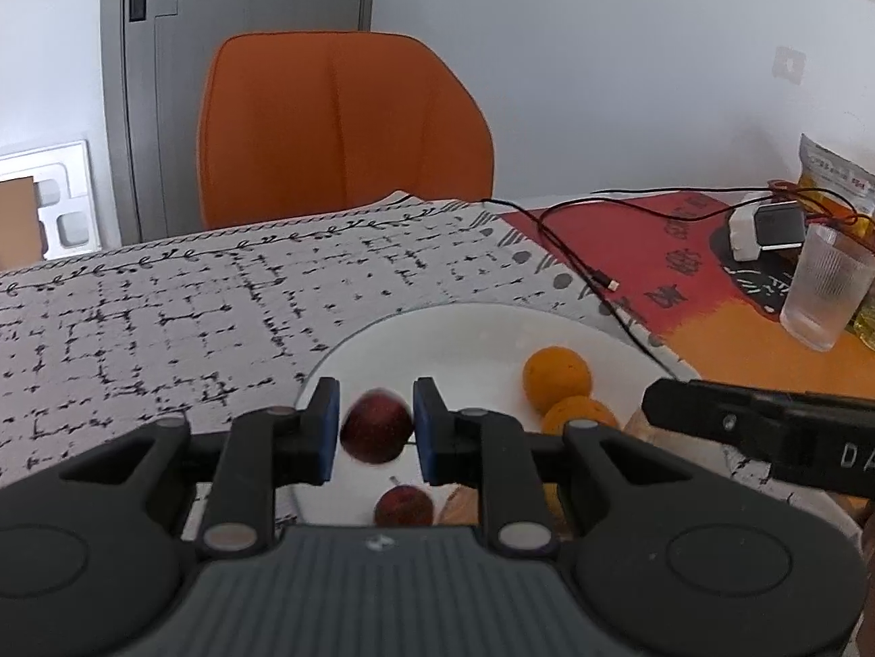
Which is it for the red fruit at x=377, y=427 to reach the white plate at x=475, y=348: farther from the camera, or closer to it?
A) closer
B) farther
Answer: B
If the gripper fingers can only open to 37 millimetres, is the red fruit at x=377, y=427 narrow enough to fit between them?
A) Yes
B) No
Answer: A
